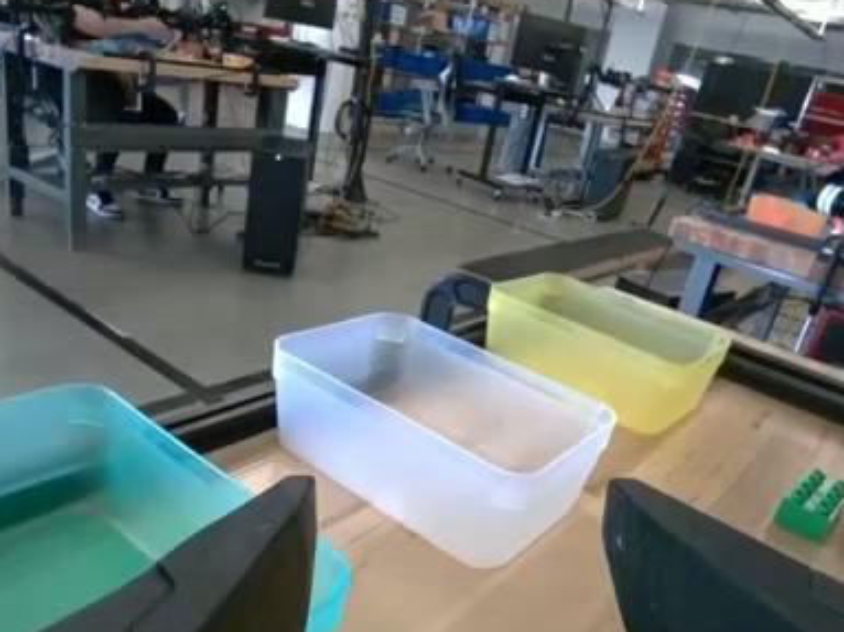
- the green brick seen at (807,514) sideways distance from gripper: 25.0 cm right
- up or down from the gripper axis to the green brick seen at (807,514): down
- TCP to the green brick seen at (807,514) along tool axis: 31.4 cm
